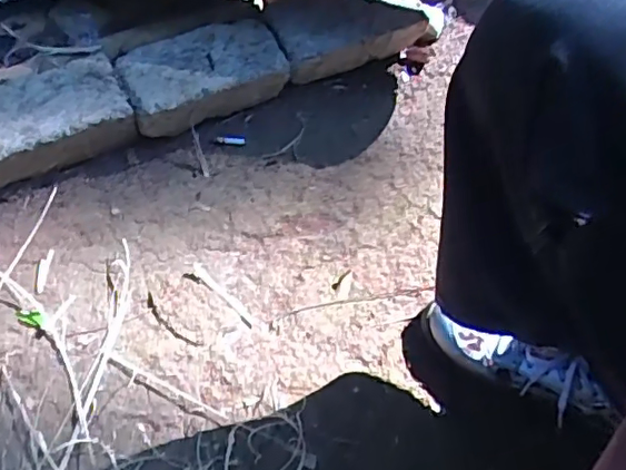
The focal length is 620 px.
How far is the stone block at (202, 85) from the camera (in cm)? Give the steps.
Endpoints: (130, 102), (279, 46)
Physical span ≈ 20.9 cm
Apparent span = √((279 − 130)² + (102 − 46)²) = 159 px
Depth = focal length × physical span ÷ apparent span = 620 × 20.9 ÷ 159 = 81.5 cm
